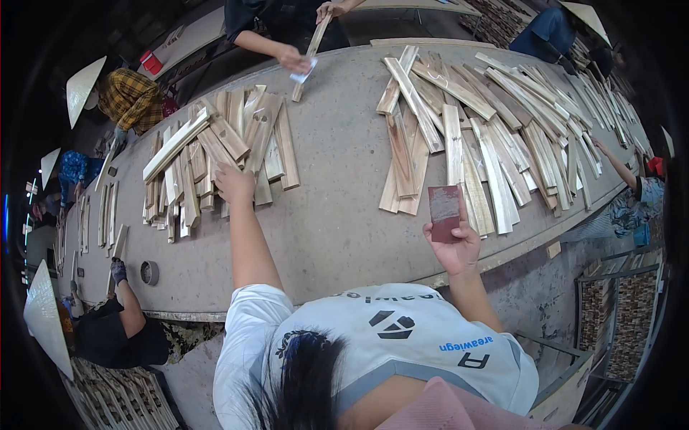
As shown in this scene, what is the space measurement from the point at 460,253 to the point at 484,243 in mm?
260

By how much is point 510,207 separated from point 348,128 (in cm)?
56.4

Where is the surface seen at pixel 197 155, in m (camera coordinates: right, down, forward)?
(-0.450, -0.182, 0.553)

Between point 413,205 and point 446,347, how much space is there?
407mm

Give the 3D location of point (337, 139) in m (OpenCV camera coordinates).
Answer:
(-0.018, -0.230, 0.651)

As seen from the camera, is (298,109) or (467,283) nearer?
(467,283)

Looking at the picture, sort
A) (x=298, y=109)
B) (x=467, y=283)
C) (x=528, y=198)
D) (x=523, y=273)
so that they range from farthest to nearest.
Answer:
(x=523, y=273)
(x=298, y=109)
(x=528, y=198)
(x=467, y=283)

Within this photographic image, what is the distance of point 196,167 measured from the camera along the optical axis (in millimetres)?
538

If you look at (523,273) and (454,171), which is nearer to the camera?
(454,171)

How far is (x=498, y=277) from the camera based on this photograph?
1.263 m

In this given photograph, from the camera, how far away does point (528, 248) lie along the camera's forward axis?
1.709ft

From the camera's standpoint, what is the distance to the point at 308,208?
0.603 metres

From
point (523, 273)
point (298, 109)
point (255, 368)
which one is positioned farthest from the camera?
point (523, 273)

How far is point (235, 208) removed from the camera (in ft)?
1.366

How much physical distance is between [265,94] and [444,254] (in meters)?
0.722

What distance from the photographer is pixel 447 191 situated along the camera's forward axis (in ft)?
1.116

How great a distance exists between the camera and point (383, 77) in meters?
0.712

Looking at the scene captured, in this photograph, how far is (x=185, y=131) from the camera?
526 mm

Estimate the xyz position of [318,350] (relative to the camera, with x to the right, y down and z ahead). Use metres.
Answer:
(-0.026, 0.145, 0.203)

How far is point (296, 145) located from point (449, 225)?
0.508 metres

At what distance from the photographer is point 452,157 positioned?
0.544 m

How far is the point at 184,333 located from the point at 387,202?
1055 millimetres

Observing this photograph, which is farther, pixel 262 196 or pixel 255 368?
pixel 262 196
